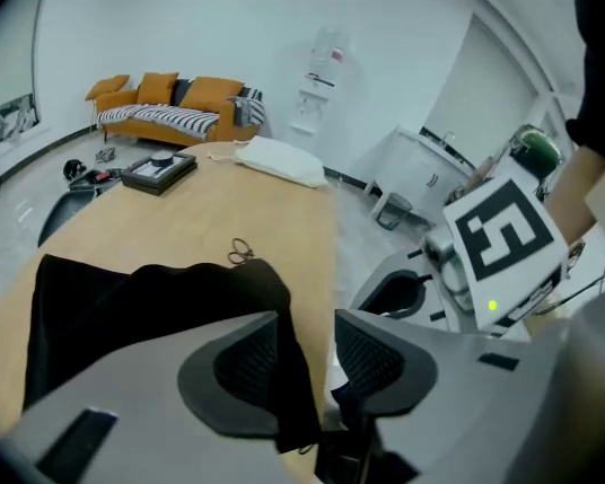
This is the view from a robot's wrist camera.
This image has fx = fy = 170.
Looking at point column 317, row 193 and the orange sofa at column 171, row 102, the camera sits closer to point column 317, row 193.
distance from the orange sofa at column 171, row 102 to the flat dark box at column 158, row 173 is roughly one thousand eight hundred eighty-two millimetres
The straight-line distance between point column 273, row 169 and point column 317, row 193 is one hundred forty-two millimetres.
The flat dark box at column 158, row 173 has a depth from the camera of two hundred eighty-six millimetres.
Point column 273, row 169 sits four hundred fifty millimetres from the camera.
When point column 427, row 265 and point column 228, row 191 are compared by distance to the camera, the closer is point column 427, row 265.
